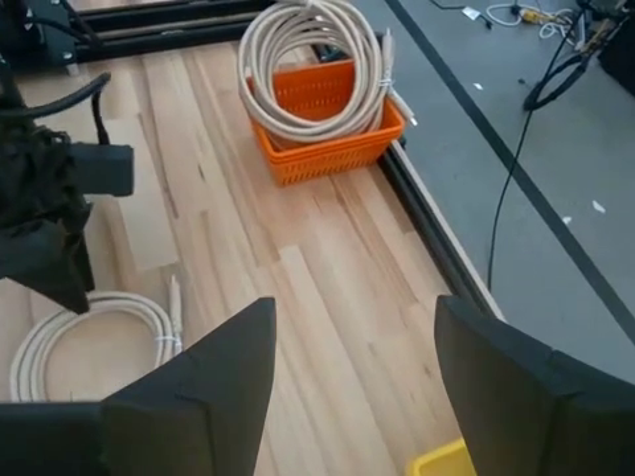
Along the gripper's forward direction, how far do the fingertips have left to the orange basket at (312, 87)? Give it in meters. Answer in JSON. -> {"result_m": 0.426}
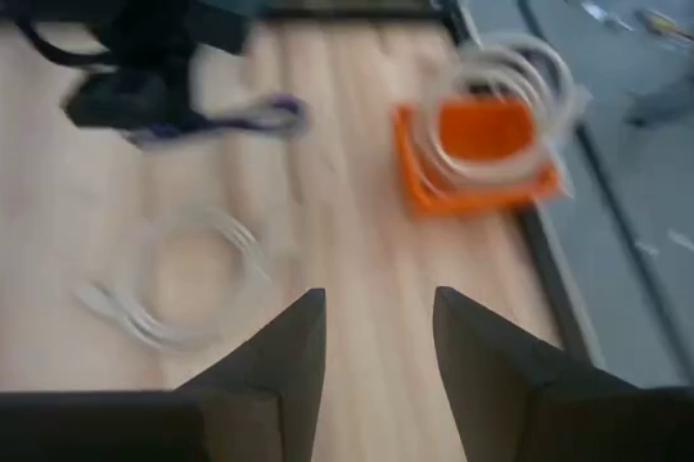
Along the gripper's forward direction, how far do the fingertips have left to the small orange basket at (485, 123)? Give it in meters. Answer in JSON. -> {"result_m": 0.390}
